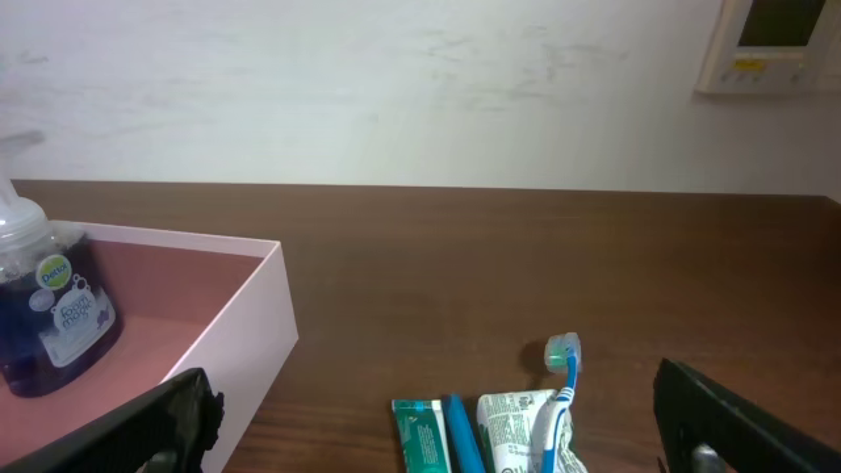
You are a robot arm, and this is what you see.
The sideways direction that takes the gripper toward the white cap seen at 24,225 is left.
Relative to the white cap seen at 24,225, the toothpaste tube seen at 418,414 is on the right in the image.
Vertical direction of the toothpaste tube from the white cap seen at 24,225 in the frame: down
